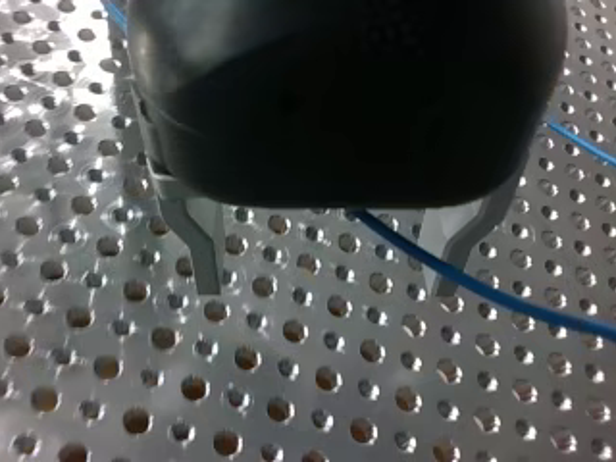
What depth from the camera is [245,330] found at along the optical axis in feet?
0.65

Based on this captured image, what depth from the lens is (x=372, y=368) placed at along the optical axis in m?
0.20

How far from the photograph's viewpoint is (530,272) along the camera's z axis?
23.9cm

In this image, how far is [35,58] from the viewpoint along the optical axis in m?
0.24

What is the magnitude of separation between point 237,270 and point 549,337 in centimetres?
12.0

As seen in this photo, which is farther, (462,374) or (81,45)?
(81,45)

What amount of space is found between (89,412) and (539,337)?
0.531 feet

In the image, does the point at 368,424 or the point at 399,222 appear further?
the point at 399,222

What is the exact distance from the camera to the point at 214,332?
19.6 cm

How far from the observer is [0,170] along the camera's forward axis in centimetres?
21.0

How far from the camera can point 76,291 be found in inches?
7.57

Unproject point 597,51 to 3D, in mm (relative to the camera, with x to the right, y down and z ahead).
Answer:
(159, -99, 332)

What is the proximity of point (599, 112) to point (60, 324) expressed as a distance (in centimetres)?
27.0

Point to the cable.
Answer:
[534, 308]

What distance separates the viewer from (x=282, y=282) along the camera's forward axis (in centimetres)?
21.2

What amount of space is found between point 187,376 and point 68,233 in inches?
2.63

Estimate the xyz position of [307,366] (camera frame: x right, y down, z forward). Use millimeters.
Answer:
(0, 46, 197)

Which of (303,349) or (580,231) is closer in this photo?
(303,349)
